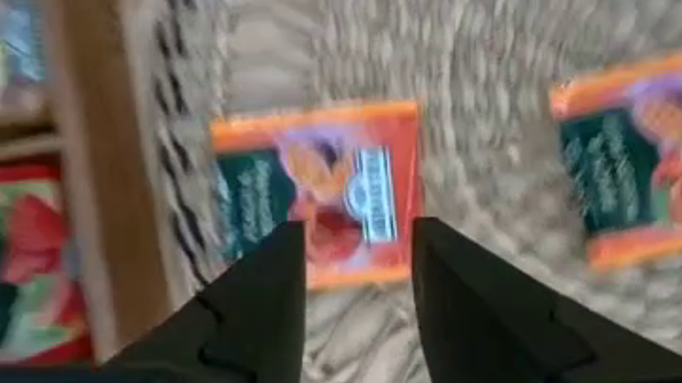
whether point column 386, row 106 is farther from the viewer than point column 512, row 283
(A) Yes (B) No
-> A
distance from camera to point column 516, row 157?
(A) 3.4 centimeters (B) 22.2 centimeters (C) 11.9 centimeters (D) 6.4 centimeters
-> B
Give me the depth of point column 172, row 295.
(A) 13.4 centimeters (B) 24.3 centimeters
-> B
